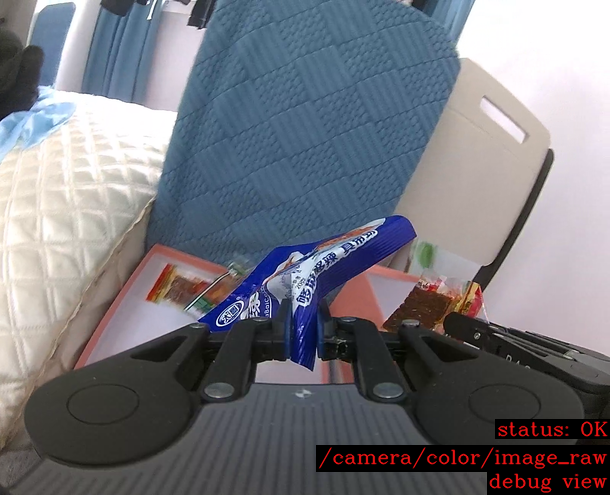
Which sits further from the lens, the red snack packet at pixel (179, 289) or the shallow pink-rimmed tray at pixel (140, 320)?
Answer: The red snack packet.
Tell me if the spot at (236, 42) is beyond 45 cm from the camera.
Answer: No.
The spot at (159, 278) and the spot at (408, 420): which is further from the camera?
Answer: The spot at (159, 278).
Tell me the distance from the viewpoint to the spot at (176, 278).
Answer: 41.6 cm.
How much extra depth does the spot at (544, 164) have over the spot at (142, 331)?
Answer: 8.0 cm.
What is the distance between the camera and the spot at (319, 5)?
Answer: 22.5 cm.
